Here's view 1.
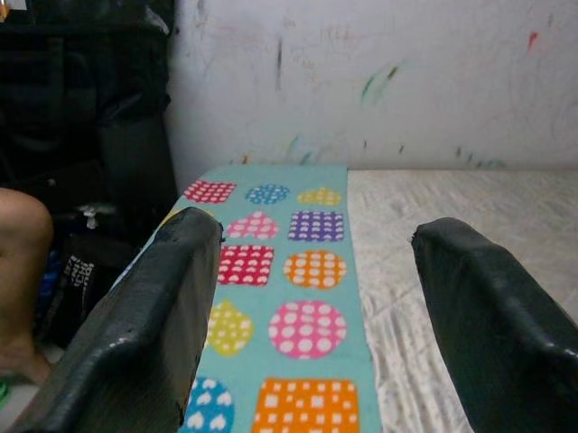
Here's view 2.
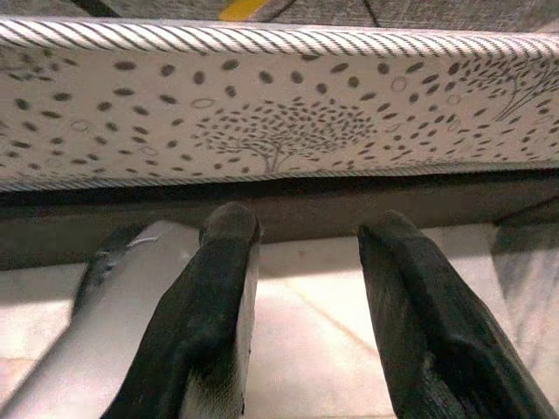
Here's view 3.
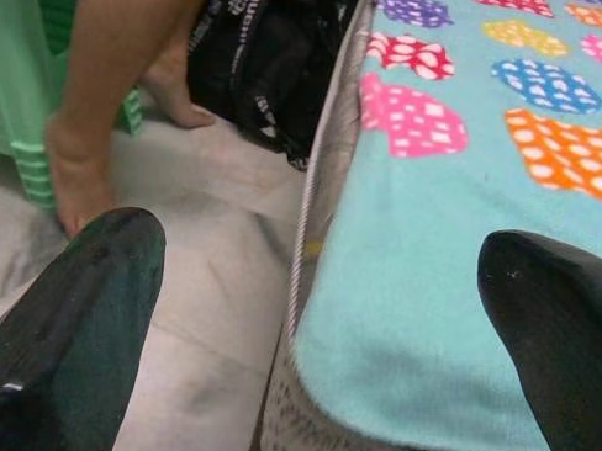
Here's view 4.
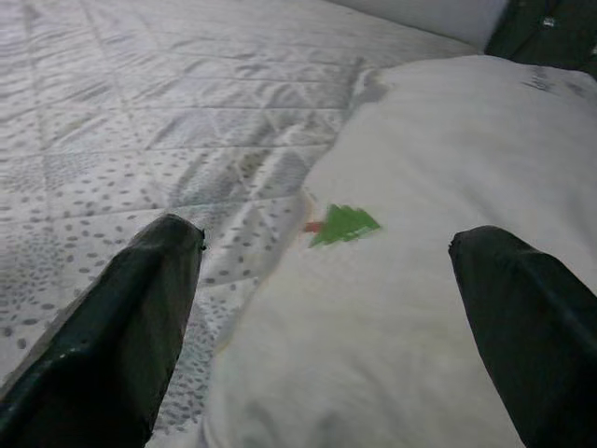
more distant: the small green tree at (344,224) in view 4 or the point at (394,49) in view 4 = the point at (394,49) in view 4
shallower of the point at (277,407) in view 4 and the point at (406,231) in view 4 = the point at (277,407) in view 4
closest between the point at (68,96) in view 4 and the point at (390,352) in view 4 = the point at (390,352) in view 4
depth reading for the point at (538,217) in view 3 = 38.8 centimetres
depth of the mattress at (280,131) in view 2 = 22.7 centimetres
